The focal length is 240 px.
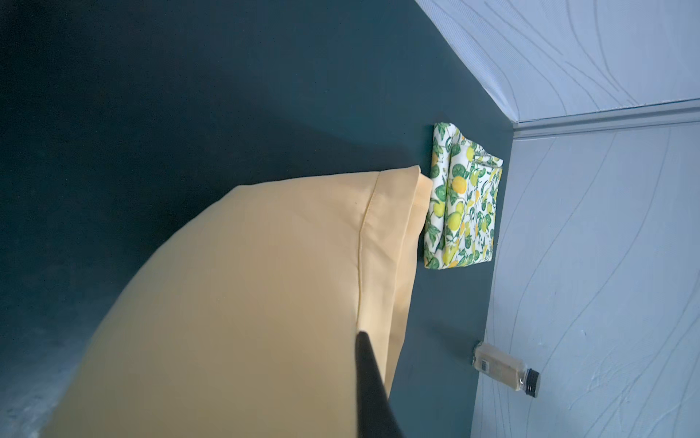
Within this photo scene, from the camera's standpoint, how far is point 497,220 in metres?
0.55

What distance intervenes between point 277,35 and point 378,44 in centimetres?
11.6

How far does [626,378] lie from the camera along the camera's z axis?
420 millimetres

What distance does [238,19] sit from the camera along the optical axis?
16.8cm

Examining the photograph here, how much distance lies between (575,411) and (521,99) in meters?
0.56

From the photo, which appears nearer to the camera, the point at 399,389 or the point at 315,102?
the point at 315,102

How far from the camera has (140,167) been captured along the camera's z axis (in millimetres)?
141

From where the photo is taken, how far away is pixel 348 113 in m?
0.24

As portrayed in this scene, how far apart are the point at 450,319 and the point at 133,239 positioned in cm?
44.4

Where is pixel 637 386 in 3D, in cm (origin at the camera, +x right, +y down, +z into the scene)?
(48.9, 27.5, 41.1)

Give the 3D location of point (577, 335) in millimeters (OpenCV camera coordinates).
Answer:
(443, 222, 468)

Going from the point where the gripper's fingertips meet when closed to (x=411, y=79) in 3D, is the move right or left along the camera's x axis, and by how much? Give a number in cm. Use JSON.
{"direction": "right", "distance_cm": 7.9}

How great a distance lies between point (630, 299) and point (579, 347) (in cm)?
11.7

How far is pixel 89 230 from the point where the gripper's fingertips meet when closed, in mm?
147

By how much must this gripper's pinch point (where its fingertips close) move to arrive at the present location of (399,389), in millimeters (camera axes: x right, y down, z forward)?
(74, 180, 246)

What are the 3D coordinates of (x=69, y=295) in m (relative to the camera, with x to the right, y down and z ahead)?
(-0.145, 0.041, 0.128)

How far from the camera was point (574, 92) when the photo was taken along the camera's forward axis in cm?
42.4

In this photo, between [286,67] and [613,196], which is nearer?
[286,67]

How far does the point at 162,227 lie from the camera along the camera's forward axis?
150 millimetres

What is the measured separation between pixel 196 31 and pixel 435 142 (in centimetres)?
27.4

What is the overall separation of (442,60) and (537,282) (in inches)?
18.56

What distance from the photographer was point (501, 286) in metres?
0.56

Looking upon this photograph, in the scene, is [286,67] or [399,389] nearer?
[286,67]

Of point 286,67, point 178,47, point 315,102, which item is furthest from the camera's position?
point 315,102

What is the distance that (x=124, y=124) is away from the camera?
0.443 feet

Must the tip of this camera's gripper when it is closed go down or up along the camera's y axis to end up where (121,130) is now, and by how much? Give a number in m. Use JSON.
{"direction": "up", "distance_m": 0.092}

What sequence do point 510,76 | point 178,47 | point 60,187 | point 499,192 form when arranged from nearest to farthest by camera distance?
point 60,187, point 178,47, point 510,76, point 499,192
